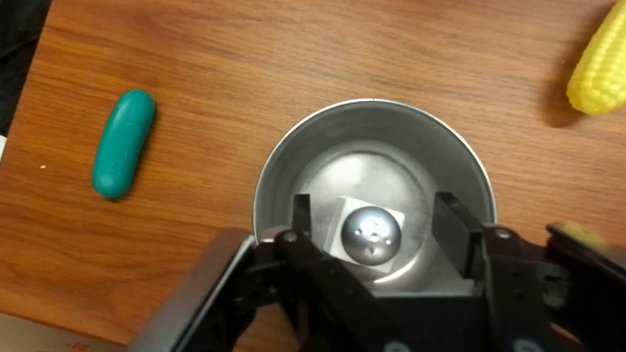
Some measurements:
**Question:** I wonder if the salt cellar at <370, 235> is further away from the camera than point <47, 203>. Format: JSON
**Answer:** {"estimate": false}

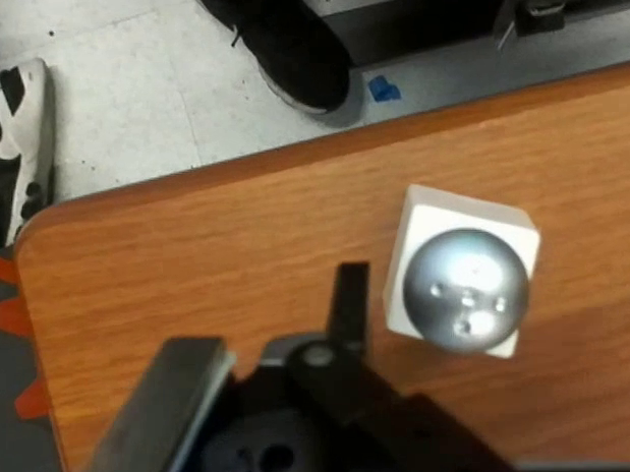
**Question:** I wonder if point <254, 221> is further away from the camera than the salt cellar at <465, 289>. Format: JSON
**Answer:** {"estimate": true}

